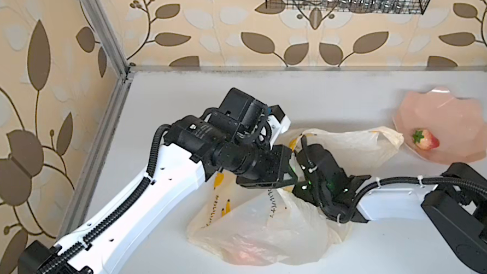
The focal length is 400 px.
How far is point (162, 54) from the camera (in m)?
1.22
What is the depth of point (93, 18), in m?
1.10
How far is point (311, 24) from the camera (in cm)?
114.1
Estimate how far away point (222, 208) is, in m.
0.83
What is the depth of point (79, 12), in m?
1.06
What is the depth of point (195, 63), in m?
1.26
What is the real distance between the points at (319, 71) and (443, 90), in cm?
36.4
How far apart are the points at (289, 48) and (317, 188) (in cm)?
56.7
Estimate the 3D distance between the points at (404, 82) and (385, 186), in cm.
62.8
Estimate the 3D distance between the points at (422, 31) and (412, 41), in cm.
4.1
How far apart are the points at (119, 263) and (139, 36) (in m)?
0.87
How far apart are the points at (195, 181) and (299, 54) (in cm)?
76.3
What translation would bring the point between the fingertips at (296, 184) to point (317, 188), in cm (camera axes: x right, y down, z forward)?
4.0, 0.8, 0.1
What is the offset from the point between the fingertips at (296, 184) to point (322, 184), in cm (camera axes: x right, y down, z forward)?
4.8, 0.0, 0.0
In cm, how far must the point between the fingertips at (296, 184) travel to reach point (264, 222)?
9.4
